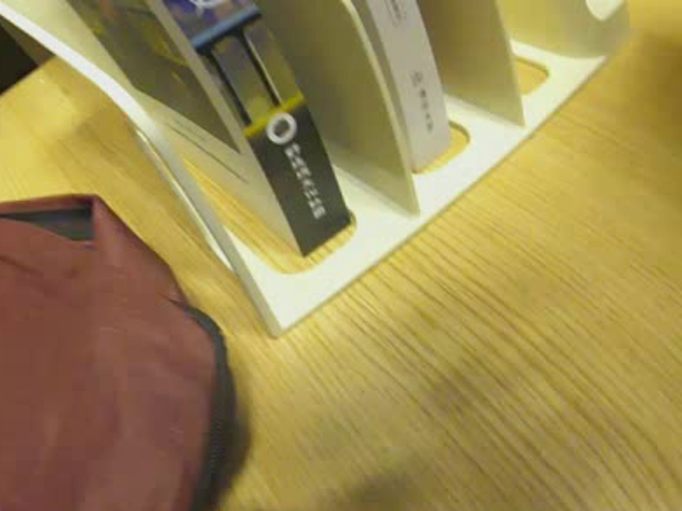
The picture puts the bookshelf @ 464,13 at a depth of 250 mm.
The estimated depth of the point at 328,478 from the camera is 203 mm.
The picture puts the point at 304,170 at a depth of 236 mm.
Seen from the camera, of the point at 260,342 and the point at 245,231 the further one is the point at 245,231.
